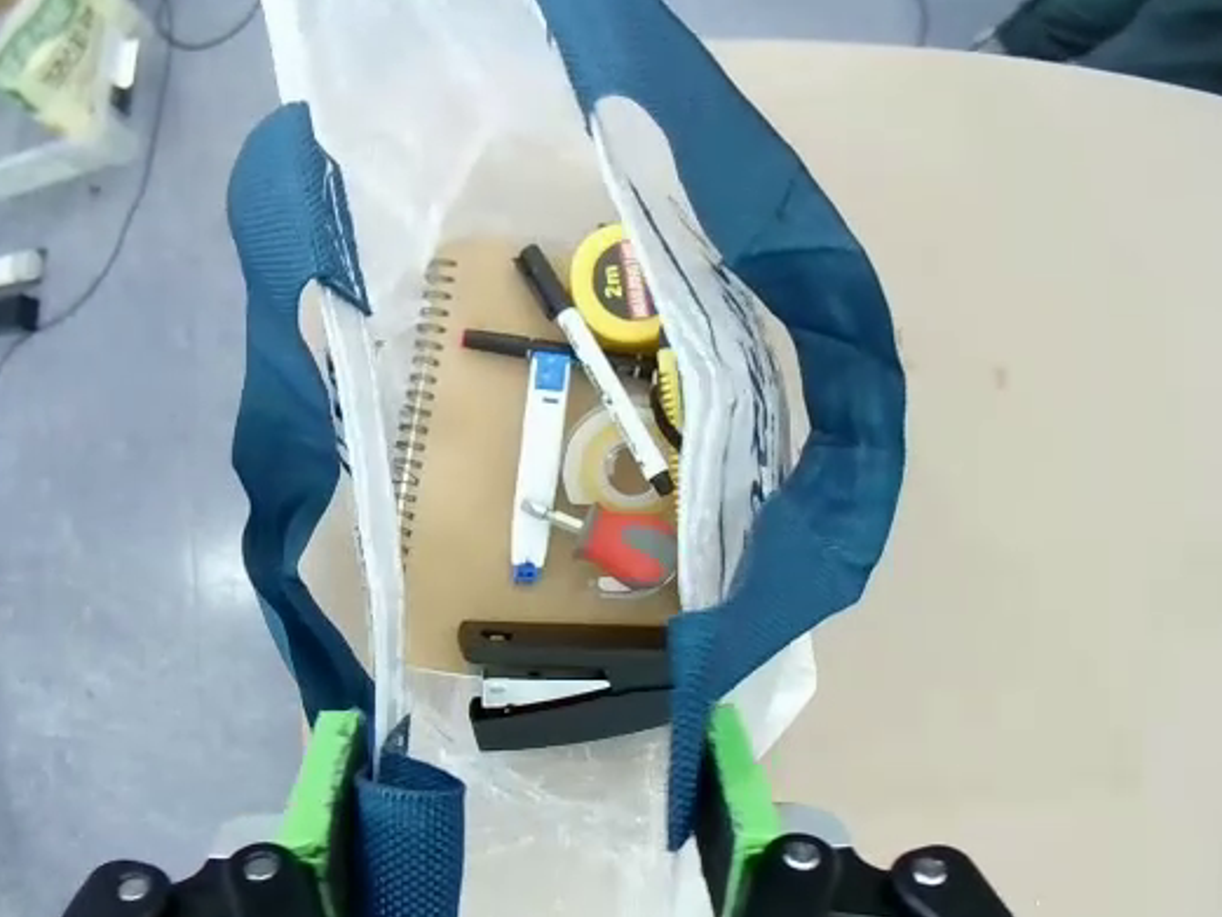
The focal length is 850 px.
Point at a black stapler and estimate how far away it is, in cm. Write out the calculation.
Pixel: (564, 685)
Edge pixels: (564, 625), (564, 744)
Size in the image = 744 − 625 = 119 px
True size ≈ 5.9 cm
Depth = focal length × true size ÷ size in the image = 850 × 5.9 ÷ 119 = 42.1 cm
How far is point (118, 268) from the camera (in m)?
1.375
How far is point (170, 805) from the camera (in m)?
1.415
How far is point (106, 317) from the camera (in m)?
1.383
